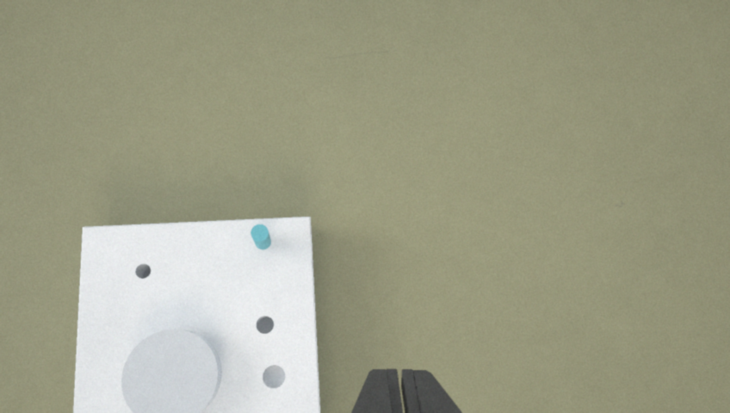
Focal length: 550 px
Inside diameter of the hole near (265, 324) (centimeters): 0.6 cm
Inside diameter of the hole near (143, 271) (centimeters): 0.5 cm
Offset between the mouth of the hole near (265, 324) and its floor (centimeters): 0.7 cm
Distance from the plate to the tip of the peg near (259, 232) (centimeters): 1.6 cm
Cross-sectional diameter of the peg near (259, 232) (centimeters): 0.5 cm
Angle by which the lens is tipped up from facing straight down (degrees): 15°
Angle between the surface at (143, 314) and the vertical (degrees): 90°
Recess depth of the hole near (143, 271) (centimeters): 0.9 cm
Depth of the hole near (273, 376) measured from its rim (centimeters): 0.5 cm
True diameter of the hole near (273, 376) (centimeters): 0.7 cm
